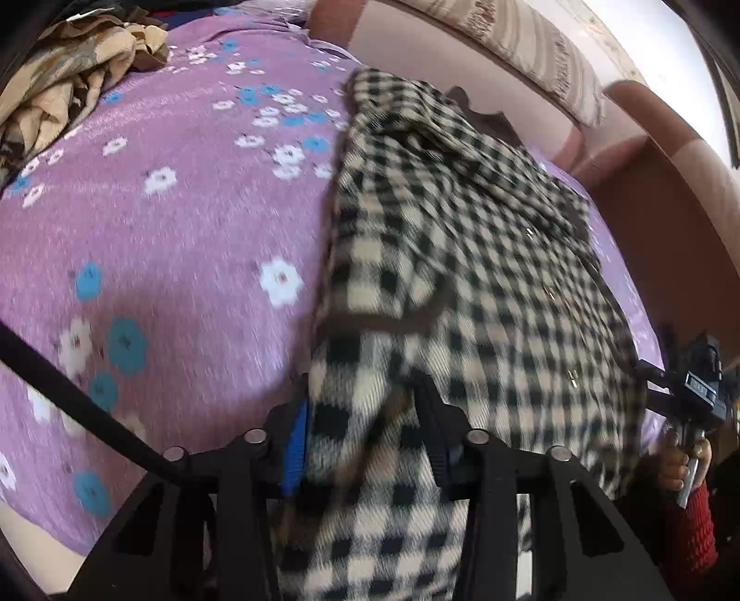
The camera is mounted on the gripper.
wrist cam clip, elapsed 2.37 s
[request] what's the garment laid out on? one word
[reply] Bed
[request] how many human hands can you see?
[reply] Just one
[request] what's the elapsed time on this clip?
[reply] The elapsed time is 2.37 s.
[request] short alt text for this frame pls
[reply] Checked garment spread on floral purple fabric
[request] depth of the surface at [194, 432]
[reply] Around 100 mm.
